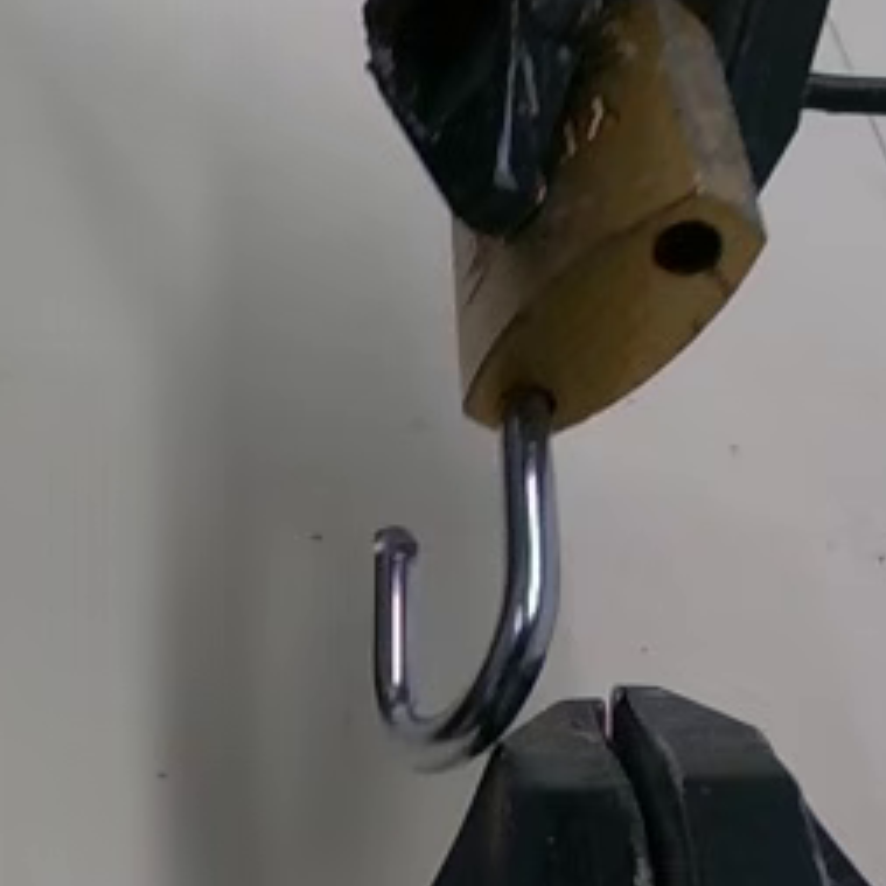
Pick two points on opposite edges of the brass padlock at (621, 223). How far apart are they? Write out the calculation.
Real span ~ 3.0 cm
Opposite edges: (477, 422), (724, 82)
Span in the image = sqrt((724 - 477)**2 + (422 - 82)**2) = 420 px
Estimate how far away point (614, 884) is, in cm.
7.1
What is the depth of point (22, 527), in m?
0.22
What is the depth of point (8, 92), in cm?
27.9
